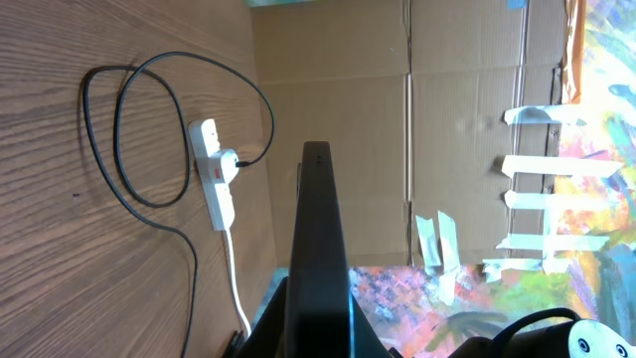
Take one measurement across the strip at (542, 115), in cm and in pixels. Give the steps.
Real span ≈ 21.4 cm
Edges: (504, 115), (582, 115)
Span in pixels = 582 - 504 = 78 px
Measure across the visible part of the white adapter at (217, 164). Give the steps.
Real span ≈ 20.3 cm
Edges: (206, 119), (232, 222)
Span in pixels = sqrt((232 - 206)^2 + (222 - 119)^2) = 106 px
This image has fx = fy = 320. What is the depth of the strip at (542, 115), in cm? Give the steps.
Depth = focal length * real span / span in pixels = 320 * 21.4 / 78 = 87.8 cm
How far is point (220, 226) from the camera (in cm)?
61.0
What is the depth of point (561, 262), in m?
1.022
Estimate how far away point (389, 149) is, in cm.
95.9
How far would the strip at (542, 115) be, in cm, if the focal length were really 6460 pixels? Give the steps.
Depth = focal length * real span / span in pixels = 6460 * 21.4 / 78 = 1772.4 cm
